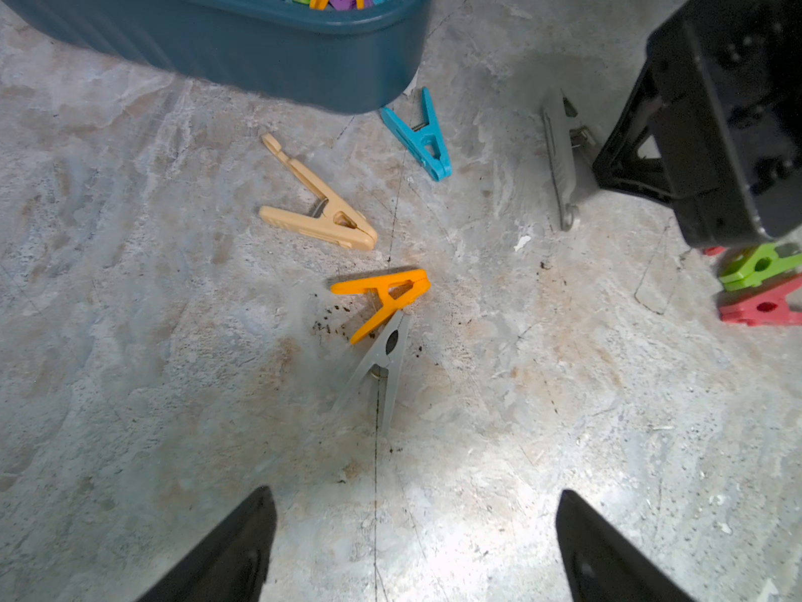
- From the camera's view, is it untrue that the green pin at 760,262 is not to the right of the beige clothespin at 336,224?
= yes
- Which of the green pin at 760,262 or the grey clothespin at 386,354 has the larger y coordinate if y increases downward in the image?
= the grey clothespin
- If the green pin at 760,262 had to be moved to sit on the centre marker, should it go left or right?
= left
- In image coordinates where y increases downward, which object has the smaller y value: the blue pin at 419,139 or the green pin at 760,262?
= the blue pin
